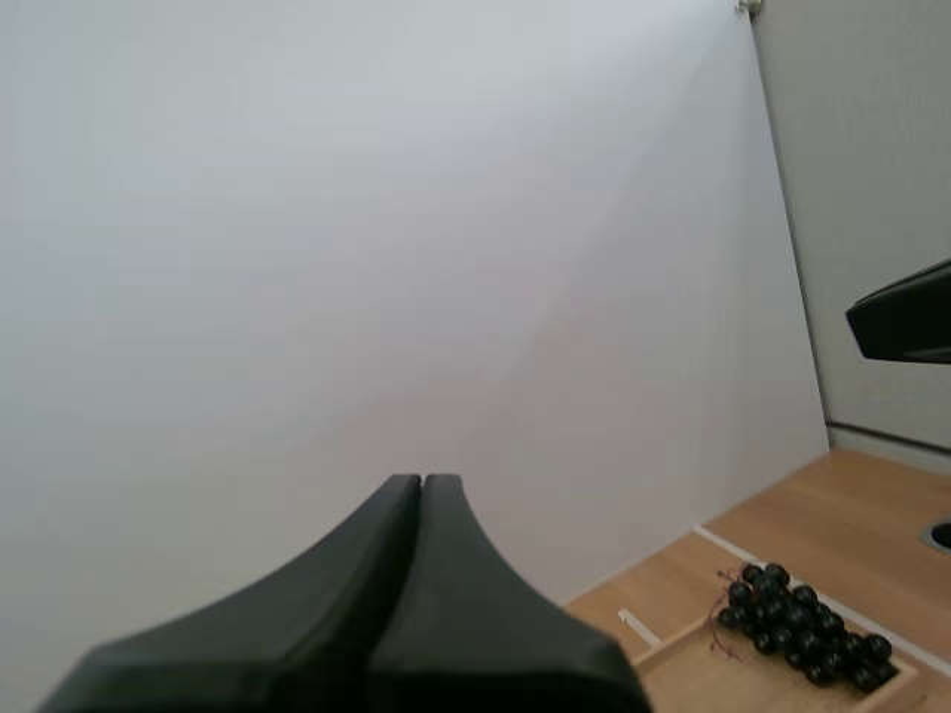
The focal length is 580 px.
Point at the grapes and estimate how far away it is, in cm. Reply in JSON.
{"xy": [795, 615], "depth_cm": 50.8}
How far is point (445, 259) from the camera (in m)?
0.594
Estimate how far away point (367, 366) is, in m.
0.580
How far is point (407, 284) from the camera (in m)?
0.582
